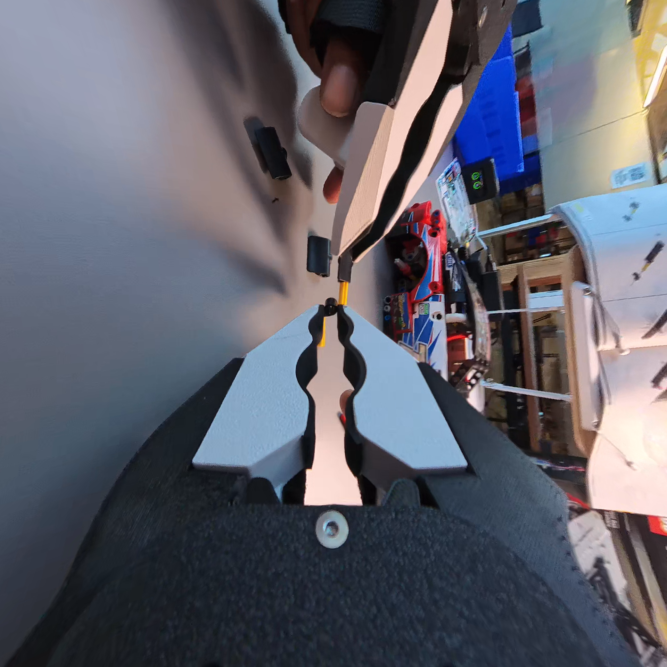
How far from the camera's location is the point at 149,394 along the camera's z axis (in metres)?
0.101

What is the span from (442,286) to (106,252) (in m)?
0.223

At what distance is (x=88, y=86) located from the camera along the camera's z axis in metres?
0.092

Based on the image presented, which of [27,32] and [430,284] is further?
[430,284]

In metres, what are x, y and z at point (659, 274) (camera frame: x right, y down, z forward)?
(0.420, -0.076, 0.360)

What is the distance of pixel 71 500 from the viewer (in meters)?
0.082

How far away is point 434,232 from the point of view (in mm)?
244

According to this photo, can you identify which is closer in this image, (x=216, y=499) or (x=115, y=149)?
(x=216, y=499)

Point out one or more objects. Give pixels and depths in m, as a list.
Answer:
- open booklet (620, 252): 0.371 m
- small black bush (330, 302): 0.146 m
- connector (344, 269): 0.154 m

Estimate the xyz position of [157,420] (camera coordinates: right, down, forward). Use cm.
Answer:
(-6.4, 3.2, 10.2)

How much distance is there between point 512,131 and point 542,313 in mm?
3603

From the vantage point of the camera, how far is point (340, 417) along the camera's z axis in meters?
0.190

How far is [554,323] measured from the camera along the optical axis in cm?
340.9

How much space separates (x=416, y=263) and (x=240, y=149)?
0.603 ft

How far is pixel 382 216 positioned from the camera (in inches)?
6.06

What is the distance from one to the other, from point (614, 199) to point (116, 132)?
22.91 inches

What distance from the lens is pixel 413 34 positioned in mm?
96

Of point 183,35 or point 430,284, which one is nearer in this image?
point 183,35
